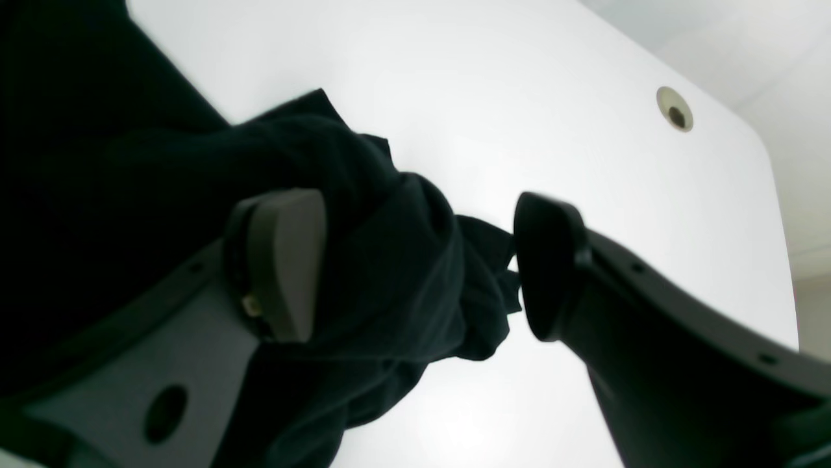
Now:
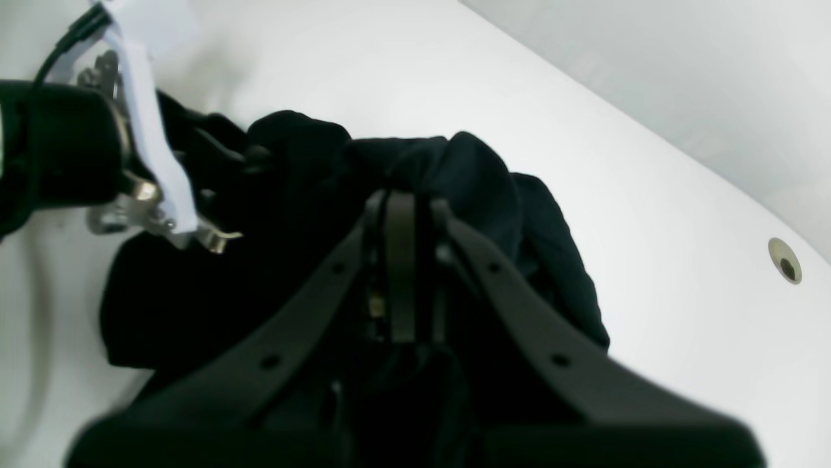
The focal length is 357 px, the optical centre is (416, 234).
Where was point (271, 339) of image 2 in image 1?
on the gripper
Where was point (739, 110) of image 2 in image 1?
out of view
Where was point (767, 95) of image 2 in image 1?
out of view
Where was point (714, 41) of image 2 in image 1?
out of view
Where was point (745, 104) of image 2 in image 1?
out of view
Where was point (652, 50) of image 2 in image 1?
out of view
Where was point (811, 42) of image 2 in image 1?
out of view
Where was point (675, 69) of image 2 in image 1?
out of view
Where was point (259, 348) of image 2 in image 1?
on the gripper
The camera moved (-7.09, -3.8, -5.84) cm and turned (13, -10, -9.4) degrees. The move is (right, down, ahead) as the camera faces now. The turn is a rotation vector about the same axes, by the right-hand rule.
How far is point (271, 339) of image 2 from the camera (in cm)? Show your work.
Match in image 1: it moves with the camera, so can't triangulate
Depth ≈ 6.4 cm
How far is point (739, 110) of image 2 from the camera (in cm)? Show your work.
Match in image 1: out of view, so can't triangulate
Depth ≈ 47.1 cm
